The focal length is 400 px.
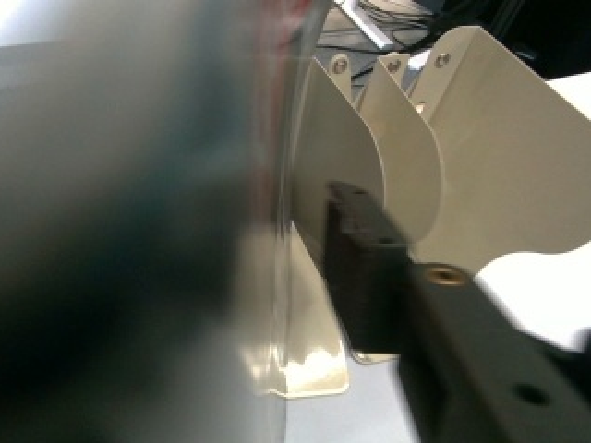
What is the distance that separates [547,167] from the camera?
0.226 metres

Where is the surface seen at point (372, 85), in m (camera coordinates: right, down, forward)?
(0.049, -0.088, 0.266)

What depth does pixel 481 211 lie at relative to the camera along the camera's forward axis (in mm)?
275

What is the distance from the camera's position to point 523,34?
1565mm

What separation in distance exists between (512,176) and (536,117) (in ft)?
0.119

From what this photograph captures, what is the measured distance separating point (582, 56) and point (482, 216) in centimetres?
150.4

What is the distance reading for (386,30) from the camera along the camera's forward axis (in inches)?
77.96

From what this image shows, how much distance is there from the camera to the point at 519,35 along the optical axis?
157.6cm

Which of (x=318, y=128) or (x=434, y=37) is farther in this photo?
(x=434, y=37)

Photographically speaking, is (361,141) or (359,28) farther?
(359,28)

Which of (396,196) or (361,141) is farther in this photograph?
(396,196)

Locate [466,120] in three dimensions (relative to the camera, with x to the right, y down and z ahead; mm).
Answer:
(112, -67, 275)

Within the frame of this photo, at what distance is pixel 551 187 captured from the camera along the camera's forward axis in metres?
0.225

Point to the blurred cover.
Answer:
[98,222]

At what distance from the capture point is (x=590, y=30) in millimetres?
1370

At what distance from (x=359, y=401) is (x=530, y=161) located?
7.16 inches

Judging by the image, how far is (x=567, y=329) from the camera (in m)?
0.330

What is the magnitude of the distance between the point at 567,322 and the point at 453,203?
14.1cm
